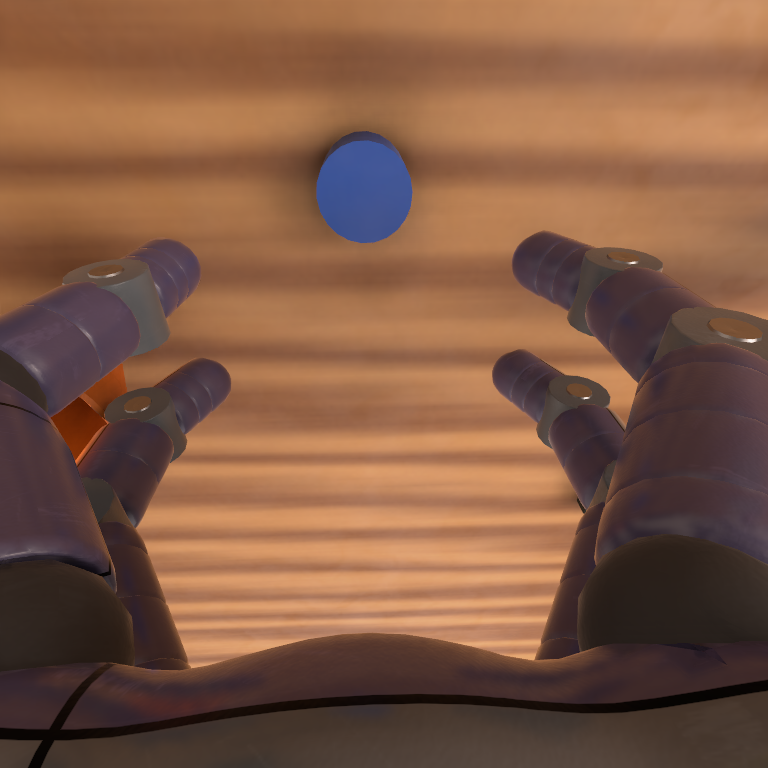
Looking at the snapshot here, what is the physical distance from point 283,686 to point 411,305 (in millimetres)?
202

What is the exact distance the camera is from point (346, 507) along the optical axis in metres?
0.31

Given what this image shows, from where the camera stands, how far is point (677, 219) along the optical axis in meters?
0.20

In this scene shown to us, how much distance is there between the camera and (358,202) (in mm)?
163

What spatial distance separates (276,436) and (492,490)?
0.16 m

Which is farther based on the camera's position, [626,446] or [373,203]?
[373,203]

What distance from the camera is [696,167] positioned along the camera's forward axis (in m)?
0.19

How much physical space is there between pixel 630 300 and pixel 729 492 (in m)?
0.06

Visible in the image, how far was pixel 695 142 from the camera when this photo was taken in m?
0.18

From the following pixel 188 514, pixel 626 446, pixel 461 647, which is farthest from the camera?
pixel 188 514

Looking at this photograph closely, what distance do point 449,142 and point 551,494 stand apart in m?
0.25

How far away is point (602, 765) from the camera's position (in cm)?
2.7

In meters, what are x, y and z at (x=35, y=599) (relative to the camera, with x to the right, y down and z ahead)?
(-0.033, 0.020, 0.041)

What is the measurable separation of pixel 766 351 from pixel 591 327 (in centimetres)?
4.1

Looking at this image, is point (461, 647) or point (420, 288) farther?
point (420, 288)

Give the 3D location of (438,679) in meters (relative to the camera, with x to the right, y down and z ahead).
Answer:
(0.004, 0.021, 0.031)

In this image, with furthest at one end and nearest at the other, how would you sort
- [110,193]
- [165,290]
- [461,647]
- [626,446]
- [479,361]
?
[479,361], [110,193], [165,290], [626,446], [461,647]

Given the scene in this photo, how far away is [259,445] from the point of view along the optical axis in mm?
274

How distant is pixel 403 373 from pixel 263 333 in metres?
0.08

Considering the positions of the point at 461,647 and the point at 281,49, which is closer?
the point at 461,647

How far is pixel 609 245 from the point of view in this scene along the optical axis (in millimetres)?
208

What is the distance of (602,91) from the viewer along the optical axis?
171mm

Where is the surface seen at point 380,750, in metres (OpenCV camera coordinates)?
(0.000, 0.021, 0.025)
